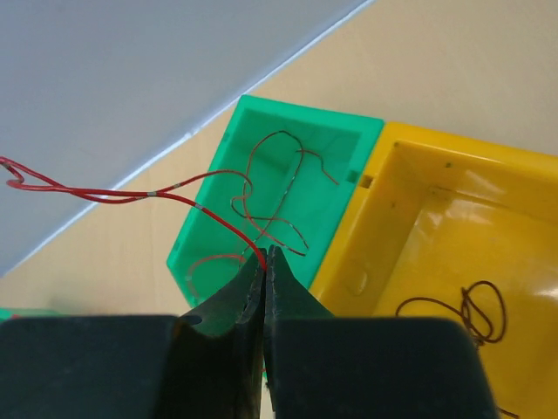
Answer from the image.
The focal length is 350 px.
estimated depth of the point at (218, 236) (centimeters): 28
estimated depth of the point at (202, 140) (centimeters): 41
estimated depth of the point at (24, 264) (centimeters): 61
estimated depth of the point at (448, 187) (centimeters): 21
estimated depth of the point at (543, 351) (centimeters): 17
